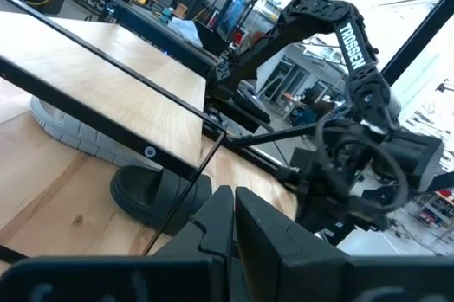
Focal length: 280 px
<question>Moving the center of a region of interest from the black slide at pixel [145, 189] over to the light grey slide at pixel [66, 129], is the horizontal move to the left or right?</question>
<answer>left</answer>
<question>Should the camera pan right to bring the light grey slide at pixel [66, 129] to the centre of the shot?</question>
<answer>no</answer>
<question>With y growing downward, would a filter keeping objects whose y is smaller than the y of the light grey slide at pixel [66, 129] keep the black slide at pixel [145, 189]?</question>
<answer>no</answer>
